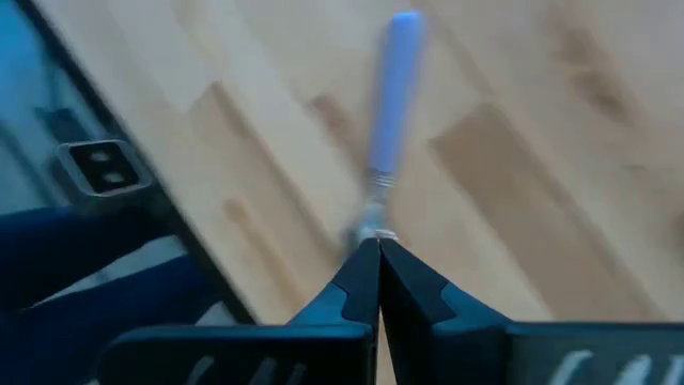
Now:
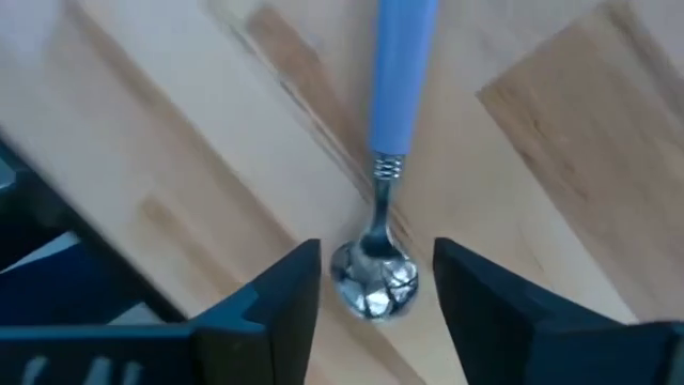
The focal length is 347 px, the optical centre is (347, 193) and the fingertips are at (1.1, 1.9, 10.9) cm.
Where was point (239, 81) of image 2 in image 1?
[304, 131]
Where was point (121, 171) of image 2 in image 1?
[216, 180]
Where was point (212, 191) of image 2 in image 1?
[273, 194]
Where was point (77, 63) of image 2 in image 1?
[208, 116]
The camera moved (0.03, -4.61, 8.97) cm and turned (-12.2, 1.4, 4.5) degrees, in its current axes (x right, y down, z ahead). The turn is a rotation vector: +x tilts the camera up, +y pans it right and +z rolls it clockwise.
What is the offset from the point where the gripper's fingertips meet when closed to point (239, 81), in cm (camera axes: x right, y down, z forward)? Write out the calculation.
Match in image 1: (304, 131)
Lens distortion: small
Without the rotation = (304, 131) rotated by (12.2, -1.4, -4.5) degrees = (284, 54)
Parallax in x = 284 - 239 = 45 px
Pixels from centre = 284 - 347 = -63 px
Depth = (focal length * move right - pixels from centre * move ahead) / parallax = (347 * 0.03 - (-63) * 8.97) / 45 = (10.41 - (-565.11)) / 45 = 575.52 / 45 = 12.8 cm
Right of the camera = (x - centre x) * depth / focal length = (239 - 347) * 12.8 / 347 = -4.0 cm
Down from the camera = (y - centre y) * depth / focal length = (81 - 193) * 12.8 / 347 = -4.1 cm
From the fingertips = (right, down, depth) - fingertips = (-4.0, -4.1, 12.8) - (1.1, 1.9, 10.9) = (-5.1, -6.0, 1.9) cm
Between the fingers? no
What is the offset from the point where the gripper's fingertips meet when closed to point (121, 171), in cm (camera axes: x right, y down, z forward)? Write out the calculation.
Match in image 1: (216, 180)
Lens distortion: small
Without the rotation = (216, 180) rotated by (12.2, -1.4, -4.5) degrees = (199, 115)
Parallax in x = 199 - 121 = 78 px
Pixels from centre = 199 - 347 = -148 px
Depth = (focal length * move right - pixels from centre * move ahead) / parallax = (347 * 0.03 - (-148) * 8.97) / 78 = (10.41 - (-1327.56)) / 78 = 1337.97 / 78 = 17.2 cm
Right of the camera = (x - centre x) * depth / focal length = (121 - 347) * 17.2 / 347 = -11.2 cm
Down from the camera = (y - centre y) * depth / focal length = (171 - 193) * 17.2 / 347 = -1.1 cm
From the fingertips = (right, down, depth) - fingertips = (-11.2, -1.1, 17.2) - (1.1, 1.9, 10.9) = (-12.3, -3.0, 6.3) cm
Between the fingers? no
